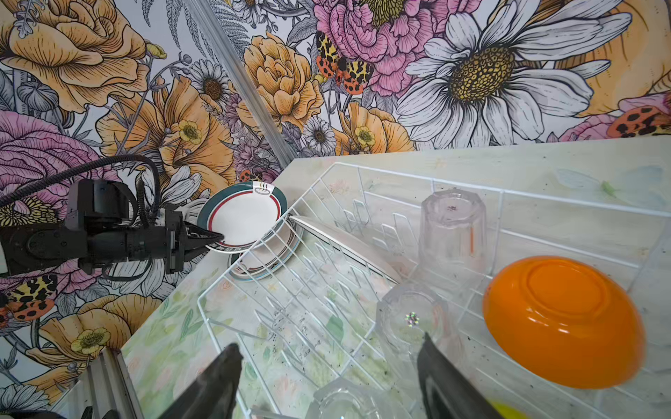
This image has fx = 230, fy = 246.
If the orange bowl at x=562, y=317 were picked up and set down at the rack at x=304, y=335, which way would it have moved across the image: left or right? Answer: left
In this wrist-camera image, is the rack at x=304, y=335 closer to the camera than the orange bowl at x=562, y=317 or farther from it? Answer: farther
